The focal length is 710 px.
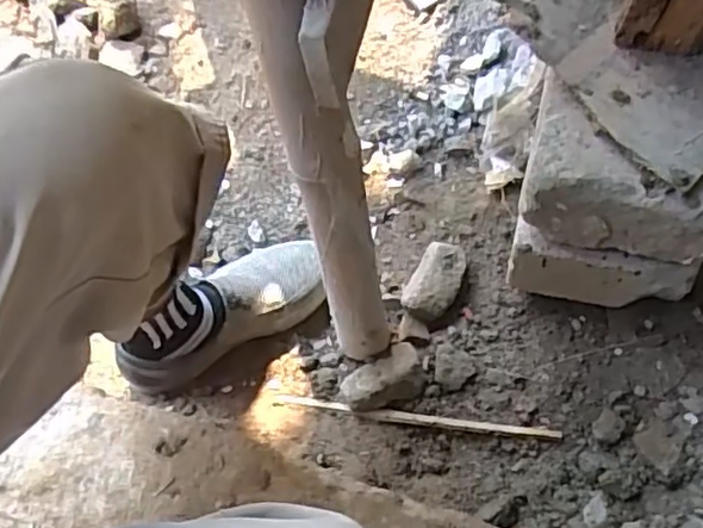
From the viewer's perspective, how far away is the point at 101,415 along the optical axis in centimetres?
67.0

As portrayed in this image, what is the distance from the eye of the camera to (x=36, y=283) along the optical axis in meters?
0.407

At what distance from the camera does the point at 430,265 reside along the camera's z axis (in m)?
0.855

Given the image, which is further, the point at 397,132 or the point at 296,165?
the point at 397,132

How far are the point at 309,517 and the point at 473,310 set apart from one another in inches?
17.50

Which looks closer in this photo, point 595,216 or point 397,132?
point 595,216

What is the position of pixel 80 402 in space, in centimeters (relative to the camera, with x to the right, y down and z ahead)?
(-25.2, 13.1, 68.0)

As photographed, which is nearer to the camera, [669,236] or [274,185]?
[669,236]

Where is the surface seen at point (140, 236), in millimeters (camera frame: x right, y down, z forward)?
(-126, -15, 442)

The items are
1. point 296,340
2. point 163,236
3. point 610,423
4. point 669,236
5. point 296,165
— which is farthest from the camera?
point 296,340

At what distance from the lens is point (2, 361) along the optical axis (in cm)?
41.6

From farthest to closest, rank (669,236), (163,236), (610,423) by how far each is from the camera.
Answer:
(610,423) → (669,236) → (163,236)

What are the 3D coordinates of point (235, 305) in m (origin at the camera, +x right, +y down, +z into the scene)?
(-0.125, 0.047, 0.790)

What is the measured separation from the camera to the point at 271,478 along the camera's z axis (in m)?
0.635

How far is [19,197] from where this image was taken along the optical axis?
1.261 feet

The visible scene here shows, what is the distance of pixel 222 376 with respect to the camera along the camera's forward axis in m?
0.833

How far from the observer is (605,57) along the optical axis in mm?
701

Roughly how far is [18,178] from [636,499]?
2.121ft

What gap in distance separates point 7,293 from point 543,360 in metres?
0.597

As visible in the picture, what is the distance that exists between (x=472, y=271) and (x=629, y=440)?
0.893 ft

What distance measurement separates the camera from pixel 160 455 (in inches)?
25.57

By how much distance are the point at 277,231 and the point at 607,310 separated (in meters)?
0.420

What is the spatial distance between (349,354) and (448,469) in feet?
0.566
